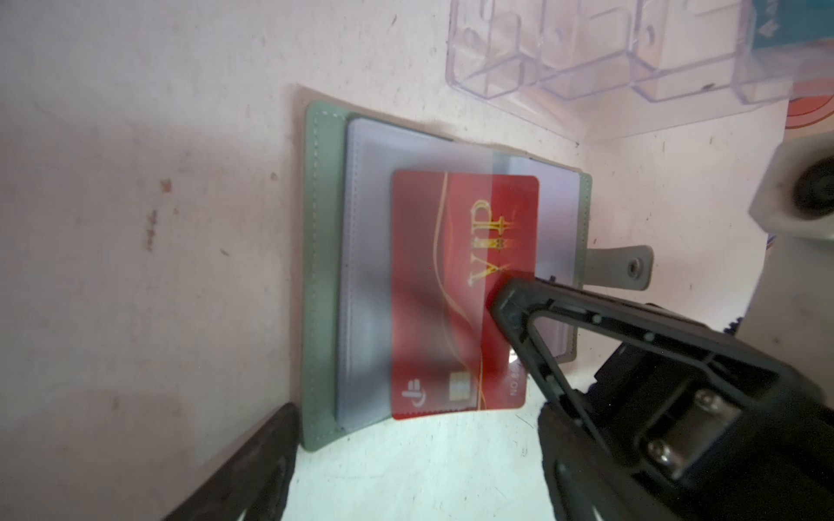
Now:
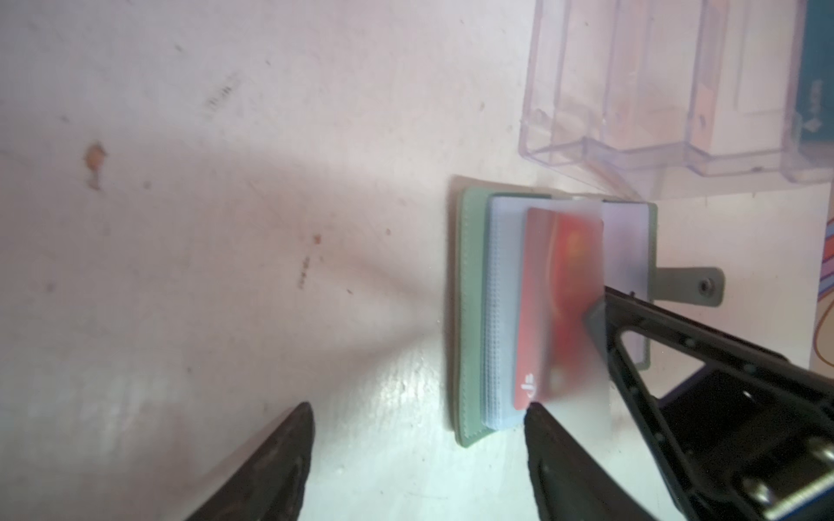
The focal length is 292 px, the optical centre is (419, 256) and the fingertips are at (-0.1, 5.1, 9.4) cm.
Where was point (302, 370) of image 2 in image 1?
[167, 354]
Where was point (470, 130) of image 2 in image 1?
[380, 50]
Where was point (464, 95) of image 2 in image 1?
[371, 5]
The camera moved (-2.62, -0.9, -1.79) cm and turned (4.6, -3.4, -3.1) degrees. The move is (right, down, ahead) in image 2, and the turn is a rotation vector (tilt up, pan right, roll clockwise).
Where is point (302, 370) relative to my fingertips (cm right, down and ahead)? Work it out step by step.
In image 1: (167, 354)
Lens distortion: small
Without the rotation = (167, 354) rotated by (-4.6, 3.4, 3.1) degrees = (184, 362)
Disparity in x = 184 - 302 = -118 px
Pixels from centre = 184 - 419 = -235 px
Depth = (focal length * move right - pixels from centre * move ahead) / disparity = (292 * (-2.62) - (-235) * (-1.79)) / (-118) = (-765.04 - 420.65) / (-118) = -1185.69 / (-118) = 10.0 cm
Right of the camera: about -4.0 cm
Down from the camera: about 3.7 cm
From the fingertips = (right, down, depth) - fingertips = (-4.0, 3.7, 10.0) - (-0.1, 5.1, 9.4) = (-3.9, -1.4, 0.6) cm
Between the fingers? maybe
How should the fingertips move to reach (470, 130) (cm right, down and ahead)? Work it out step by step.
In image 1: (380, 50)
Lens distortion: small
Without the rotation = (380, 50) rotated by (-4.6, 3.4, 3.1) degrees = (409, 83)
Disparity in x = 409 - 470 = -61 px
Pixels from centre = 409 - 419 = -10 px
Depth = (focal length * move right - pixels from centre * move ahead) / disparity = (292 * (-2.62) - (-10) * (-1.79)) / (-61) = (-765.04 - 17.9) / (-61) = -782.94 / (-61) = 12.8 cm
Right of the camera: about 2.3 cm
Down from the camera: about -5.2 cm
From the fingertips = (right, down, depth) - fingertips = (2.3, -5.2, 12.8) - (-0.1, 5.1, 9.4) = (2.4, -10.3, 3.4) cm
Between the fingers? no
